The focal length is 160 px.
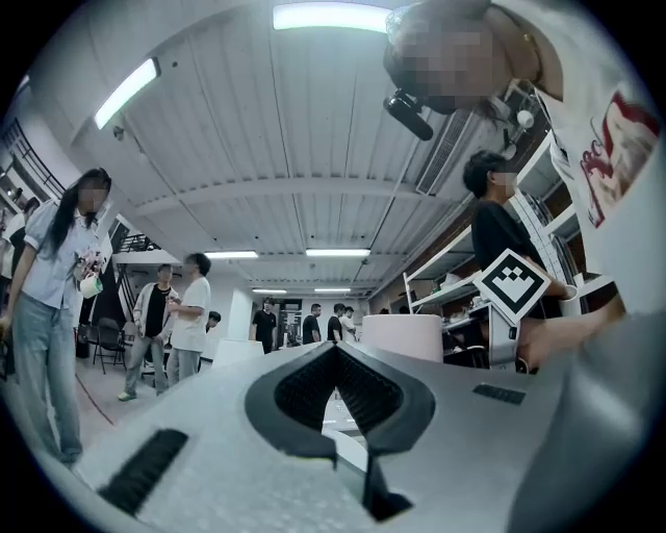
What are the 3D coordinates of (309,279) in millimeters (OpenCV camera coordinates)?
(-843, 502, 5463)

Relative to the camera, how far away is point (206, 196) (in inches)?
72.30

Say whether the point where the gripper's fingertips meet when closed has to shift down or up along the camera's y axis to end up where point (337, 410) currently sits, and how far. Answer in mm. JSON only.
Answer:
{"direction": "down", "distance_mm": 1090}

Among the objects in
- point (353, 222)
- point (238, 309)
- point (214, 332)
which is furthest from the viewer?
point (238, 309)

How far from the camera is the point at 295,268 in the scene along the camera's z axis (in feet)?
15.10

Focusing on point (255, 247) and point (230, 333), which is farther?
point (230, 333)

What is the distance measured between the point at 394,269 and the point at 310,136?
394.6cm

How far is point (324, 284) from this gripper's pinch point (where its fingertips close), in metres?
5.35

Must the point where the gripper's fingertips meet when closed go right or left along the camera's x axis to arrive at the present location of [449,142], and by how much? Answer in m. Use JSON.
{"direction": "right", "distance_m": 1.226}

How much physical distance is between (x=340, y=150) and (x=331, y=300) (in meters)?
4.78

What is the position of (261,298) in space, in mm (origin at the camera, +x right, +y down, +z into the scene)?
(-2781, 1280, 5709)

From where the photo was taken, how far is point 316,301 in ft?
18.23

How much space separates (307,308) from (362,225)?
3.70 metres

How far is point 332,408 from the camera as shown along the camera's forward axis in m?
1.01

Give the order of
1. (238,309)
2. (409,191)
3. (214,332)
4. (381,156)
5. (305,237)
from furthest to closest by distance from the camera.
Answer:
(238,309), (214,332), (305,237), (409,191), (381,156)

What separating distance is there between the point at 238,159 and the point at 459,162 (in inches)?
105.50

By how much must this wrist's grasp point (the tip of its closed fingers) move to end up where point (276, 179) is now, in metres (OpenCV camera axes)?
(-0.792, -1.230, 1.818)

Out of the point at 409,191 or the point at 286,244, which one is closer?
the point at 409,191

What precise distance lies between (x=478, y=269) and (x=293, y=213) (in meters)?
3.01

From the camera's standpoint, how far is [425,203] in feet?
7.88

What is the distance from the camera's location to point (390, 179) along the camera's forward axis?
2.02 m

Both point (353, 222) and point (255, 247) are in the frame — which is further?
point (255, 247)

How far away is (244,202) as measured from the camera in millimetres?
2269

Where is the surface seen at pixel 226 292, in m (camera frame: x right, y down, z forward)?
(-3.577, 0.894, 4.619)

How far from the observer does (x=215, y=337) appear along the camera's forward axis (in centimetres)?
404.5

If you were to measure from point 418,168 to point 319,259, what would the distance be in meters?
2.94

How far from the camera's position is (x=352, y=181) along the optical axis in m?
1.96
